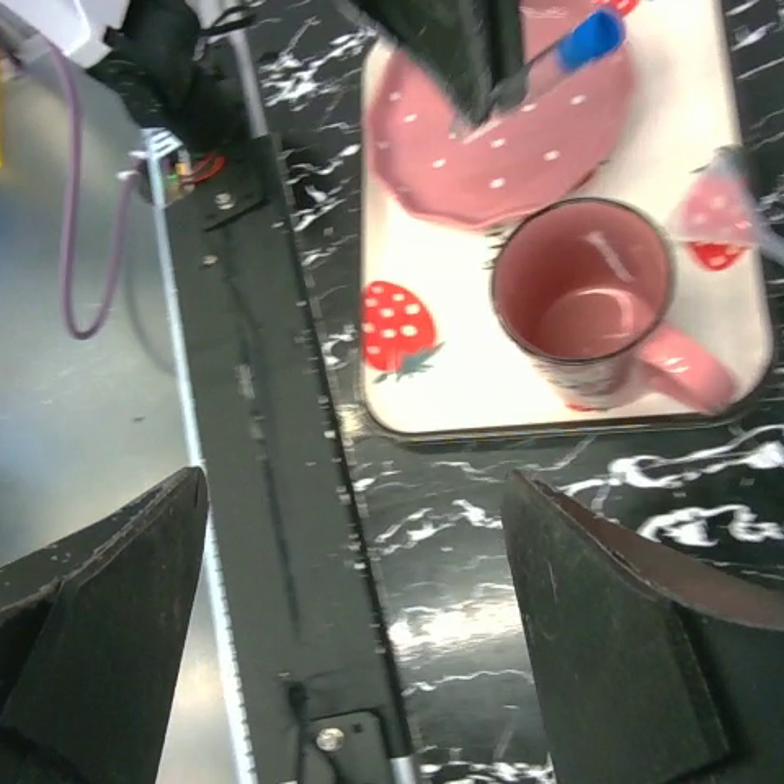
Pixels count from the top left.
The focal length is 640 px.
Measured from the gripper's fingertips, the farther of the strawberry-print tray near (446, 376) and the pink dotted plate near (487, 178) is the pink dotted plate.
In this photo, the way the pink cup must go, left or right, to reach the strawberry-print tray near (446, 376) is left.
